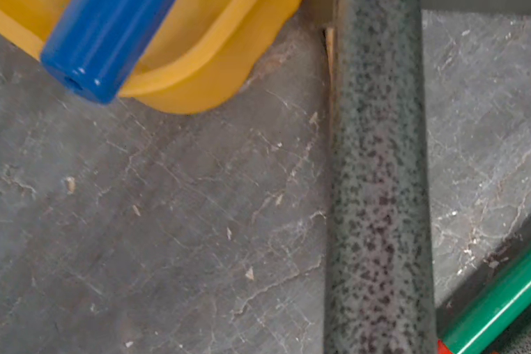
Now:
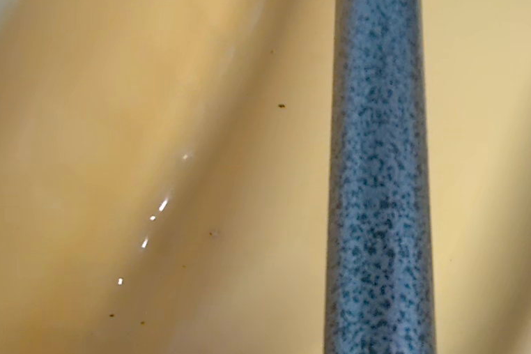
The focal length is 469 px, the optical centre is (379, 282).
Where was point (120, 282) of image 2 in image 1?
out of view
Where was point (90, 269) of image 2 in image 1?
out of view
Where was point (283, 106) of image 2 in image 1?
out of view
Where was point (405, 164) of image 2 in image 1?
moved
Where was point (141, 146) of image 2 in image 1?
out of view
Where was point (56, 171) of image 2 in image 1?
out of view
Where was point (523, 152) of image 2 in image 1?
out of view
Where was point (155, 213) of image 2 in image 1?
out of view
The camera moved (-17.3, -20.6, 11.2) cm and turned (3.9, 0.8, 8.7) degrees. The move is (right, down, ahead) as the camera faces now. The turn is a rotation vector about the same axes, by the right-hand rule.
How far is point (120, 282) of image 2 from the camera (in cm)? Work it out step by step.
Same point in image 1: out of view, so can't triangulate
Depth by eye ≈ 15.9 cm
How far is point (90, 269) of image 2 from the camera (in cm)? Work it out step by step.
Same point in image 1: out of view, so can't triangulate
Depth by eye ≈ 14.9 cm
